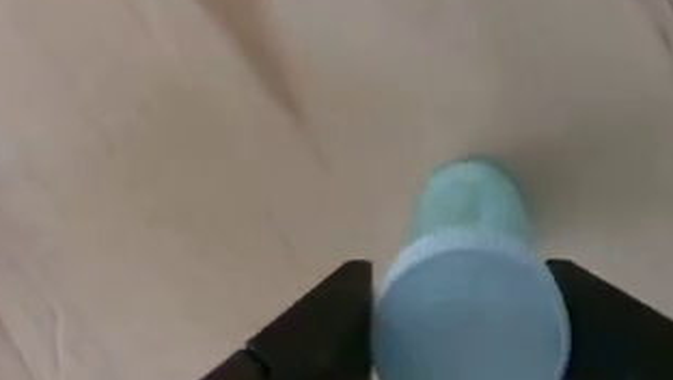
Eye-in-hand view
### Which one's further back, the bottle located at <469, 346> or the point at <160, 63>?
The point at <160, 63>

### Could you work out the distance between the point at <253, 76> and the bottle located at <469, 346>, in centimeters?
9.7 cm

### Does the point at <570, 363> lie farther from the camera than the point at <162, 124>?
No

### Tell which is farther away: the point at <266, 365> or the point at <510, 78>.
The point at <510, 78>

